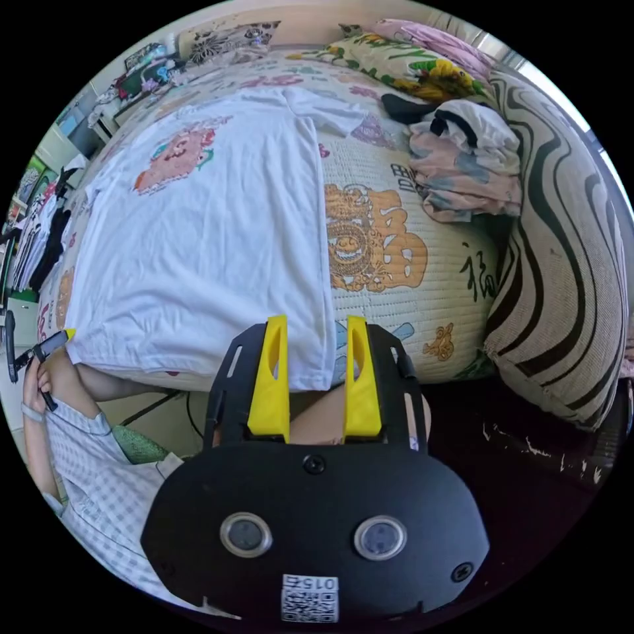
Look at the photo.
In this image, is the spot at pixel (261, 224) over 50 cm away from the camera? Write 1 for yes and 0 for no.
0
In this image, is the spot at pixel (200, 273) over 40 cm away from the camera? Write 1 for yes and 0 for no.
0
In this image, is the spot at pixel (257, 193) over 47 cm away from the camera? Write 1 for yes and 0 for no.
0
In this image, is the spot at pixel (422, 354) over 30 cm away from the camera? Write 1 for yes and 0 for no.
0
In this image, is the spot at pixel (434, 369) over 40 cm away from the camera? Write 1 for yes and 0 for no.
0
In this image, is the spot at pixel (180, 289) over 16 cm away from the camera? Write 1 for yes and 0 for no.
1
